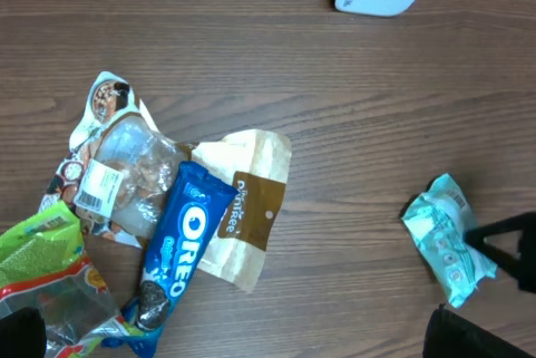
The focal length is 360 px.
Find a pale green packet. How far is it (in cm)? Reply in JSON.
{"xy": [437, 218], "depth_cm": 40.7}
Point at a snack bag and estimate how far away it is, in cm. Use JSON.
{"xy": [31, 271], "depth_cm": 30.9}
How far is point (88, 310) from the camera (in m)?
0.310
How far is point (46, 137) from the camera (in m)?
0.365
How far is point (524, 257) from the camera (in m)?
0.324
